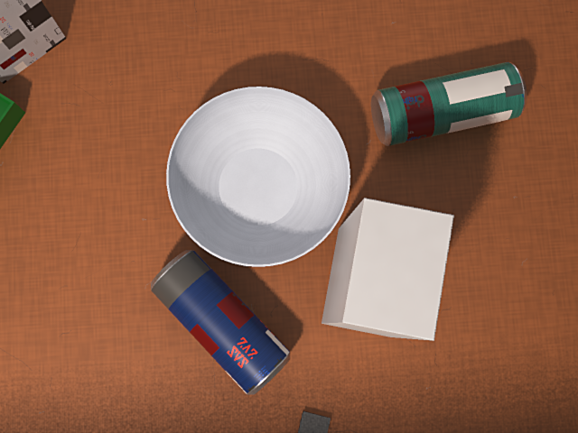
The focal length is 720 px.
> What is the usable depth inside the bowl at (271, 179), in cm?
5.4 cm
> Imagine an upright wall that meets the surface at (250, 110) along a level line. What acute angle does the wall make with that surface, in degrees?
39°
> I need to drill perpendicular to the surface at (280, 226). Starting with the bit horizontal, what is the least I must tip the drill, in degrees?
57°
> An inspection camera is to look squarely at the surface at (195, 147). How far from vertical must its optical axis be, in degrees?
49°
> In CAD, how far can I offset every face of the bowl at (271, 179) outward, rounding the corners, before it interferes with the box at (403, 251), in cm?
0.5 cm
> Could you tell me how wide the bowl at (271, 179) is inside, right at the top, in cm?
15.9 cm
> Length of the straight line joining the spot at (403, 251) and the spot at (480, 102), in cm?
21.3 cm
